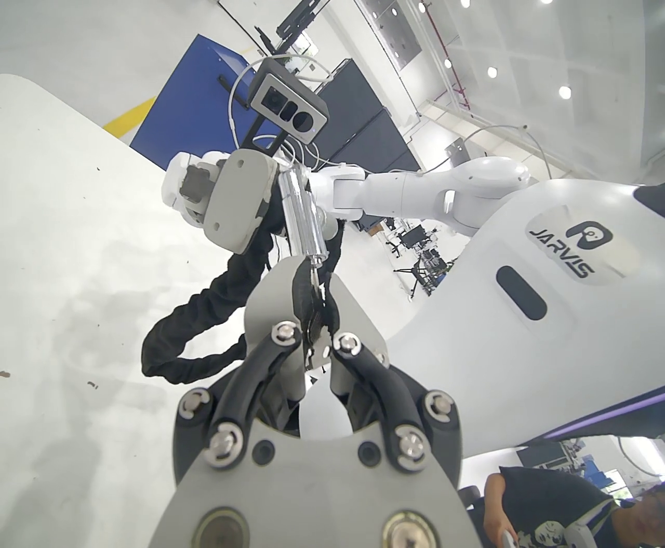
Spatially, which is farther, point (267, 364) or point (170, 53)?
point (170, 53)

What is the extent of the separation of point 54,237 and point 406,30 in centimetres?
761.5

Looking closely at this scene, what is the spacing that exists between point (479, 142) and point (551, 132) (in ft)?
4.639

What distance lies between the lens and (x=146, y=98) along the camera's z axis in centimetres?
188.1

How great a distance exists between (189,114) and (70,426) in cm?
104.3

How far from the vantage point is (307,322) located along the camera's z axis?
0.368 ft

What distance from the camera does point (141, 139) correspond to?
3.151 feet

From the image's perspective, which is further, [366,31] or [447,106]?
[447,106]

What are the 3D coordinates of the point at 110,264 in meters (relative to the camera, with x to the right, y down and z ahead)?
(-0.316, -0.020, 0.367)

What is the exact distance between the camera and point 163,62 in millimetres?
2481

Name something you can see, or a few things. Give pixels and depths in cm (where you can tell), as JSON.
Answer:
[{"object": "key", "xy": [312, 273], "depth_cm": 11.9}, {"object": "lock", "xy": [301, 217], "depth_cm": 12.1}, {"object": "black sheathed cable", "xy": [208, 311]}]

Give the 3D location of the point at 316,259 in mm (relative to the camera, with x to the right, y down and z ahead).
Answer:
(-1, -9, 121)

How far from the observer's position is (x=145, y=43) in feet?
7.868

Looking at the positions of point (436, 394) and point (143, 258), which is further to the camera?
point (143, 258)

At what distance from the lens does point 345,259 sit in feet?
11.087

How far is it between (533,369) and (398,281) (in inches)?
198.65

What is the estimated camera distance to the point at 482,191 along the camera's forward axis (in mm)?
388

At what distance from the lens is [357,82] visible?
3315mm
